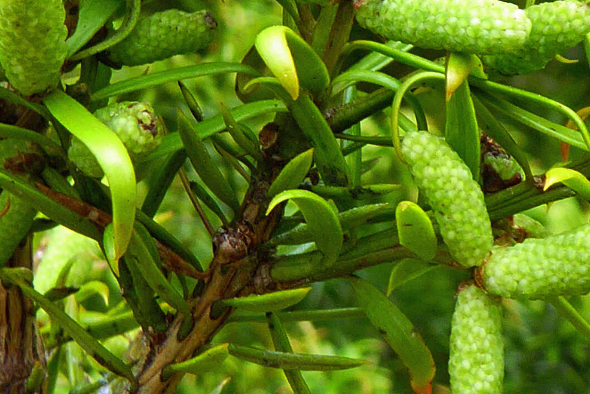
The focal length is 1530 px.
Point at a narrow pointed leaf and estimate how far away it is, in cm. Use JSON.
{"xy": [104, 157], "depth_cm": 13.2}
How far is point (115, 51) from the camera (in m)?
0.15
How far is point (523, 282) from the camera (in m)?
0.14
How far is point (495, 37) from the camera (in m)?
0.14
